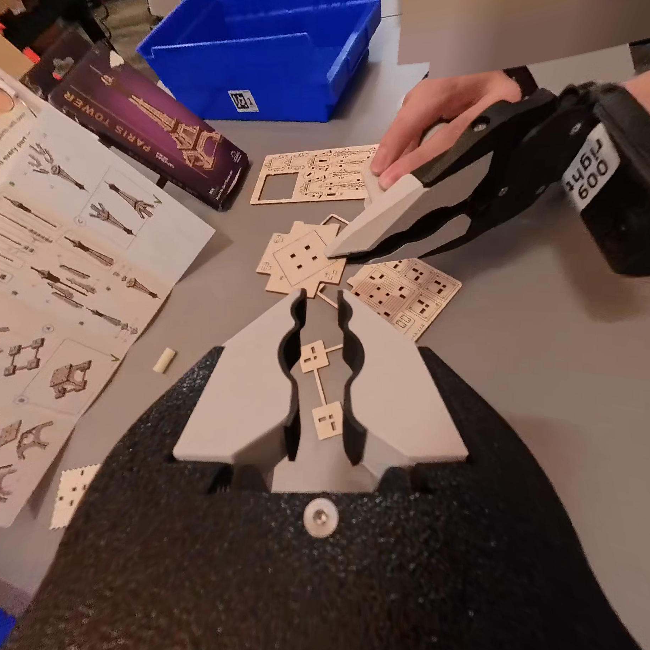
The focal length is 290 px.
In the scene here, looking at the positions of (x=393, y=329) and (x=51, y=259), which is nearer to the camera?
(x=393, y=329)

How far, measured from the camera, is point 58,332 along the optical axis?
0.278m

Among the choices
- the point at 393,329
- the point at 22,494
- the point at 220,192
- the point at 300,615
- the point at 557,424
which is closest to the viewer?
the point at 300,615

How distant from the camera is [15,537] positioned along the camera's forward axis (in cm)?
25.7

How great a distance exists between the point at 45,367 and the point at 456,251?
16.18 inches

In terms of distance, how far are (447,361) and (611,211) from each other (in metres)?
0.136

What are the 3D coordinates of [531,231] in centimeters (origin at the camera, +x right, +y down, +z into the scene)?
(19.5, -8.9, 26.9)

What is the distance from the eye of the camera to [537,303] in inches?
9.52

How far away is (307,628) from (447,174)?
17.3 centimetres

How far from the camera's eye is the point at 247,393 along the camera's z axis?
79 mm

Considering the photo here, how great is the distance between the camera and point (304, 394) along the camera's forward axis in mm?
254

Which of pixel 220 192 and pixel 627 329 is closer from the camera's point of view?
pixel 627 329

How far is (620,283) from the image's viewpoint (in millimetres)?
234

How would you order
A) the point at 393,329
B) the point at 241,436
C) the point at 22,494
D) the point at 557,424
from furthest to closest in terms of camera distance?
the point at 22,494, the point at 557,424, the point at 393,329, the point at 241,436

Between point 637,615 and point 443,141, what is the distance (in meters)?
0.286

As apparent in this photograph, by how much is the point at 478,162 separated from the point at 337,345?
0.556 ft

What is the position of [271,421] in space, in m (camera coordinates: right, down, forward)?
(-0.013, 0.024, 0.071)

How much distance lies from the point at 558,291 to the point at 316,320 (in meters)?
0.211

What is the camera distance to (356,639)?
1.51 inches

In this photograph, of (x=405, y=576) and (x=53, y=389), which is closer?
(x=405, y=576)

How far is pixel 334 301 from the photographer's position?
284 millimetres

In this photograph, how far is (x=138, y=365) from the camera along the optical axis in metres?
0.305

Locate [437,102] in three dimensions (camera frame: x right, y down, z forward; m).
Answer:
(0.062, -0.122, 0.155)
